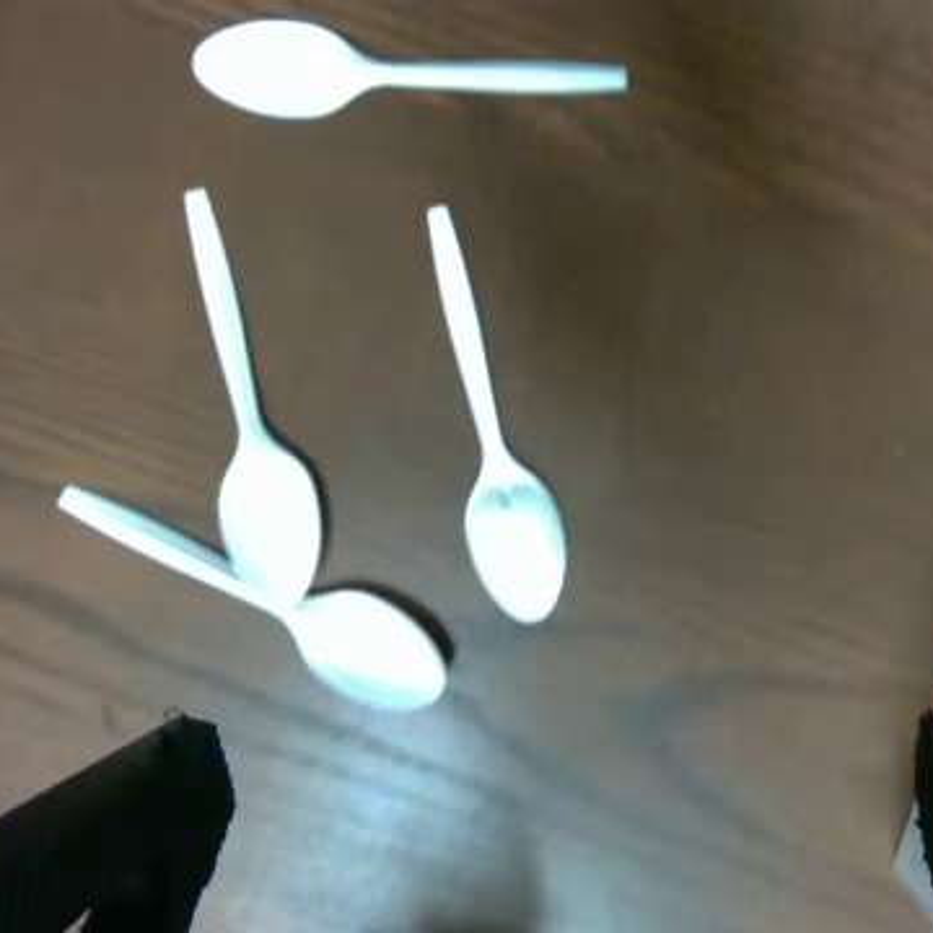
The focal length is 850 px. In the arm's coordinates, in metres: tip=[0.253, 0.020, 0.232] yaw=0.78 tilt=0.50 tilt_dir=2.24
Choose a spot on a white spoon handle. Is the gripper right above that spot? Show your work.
White spoon handle: pixel (203, 221)
Spot straight below the gripper: (525, 574)
Error right in the image ≈ -0.131 m
Error up in the image ≈ 0.139 m
Image right, in the arm's axes = (cos(yaw), sin(yaw)) = (cos(0.78), sin(0.78)) = (0.711, 0.703)
Image up, in the arm's axes = (-sin(yaw), cos(yaw)) = (-0.703, 0.711)
Move = error right * image right + error up * image up = -0.131 * (0.711, 0.703) + 0.139 * (-0.703, 0.711) = (-0.191, 0.007) m
New position = tip + move = (0.253, 0.020) + (-0.191, 0.007) = (0.062, 0.027) m
Length of the move = sqrt((-0.191)^2 + 0.007^2) = 0.191 m
Lined up (within 0.02 m)? 0.191 >= 0.02, so no
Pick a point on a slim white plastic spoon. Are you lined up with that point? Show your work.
Slim white plastic spoon: pixel (369, 651)
Spot straight below the gripper: (525, 574)
Error right in the image ≈ -0.061 m
Error up in the image ≈ -0.031 m
Image right, in the arm's axes = (cos(yaw), sin(yaw)) = (cos(0.78), sin(0.78)) = (0.711, 0.703)
Image up, in the arm's axes = (-sin(yaw), cos(yaw)) = (-0.703, 0.711)
Move = error right * image right + error up * image up = -0.061 * (0.711, 0.703) + (-0.031) * (-0.703, 0.711) = (-0.022, -0.065) m
New position = tip + move = (0.253, 0.020) + (-0.022, -0.065) = (0.231, -0.045) m
Length of the move = sqrt((-0.022)^2 + (-0.065)^2) = 0.069 m
Lined up (within 0.02 m)? 0.069 >= 0.02, so no
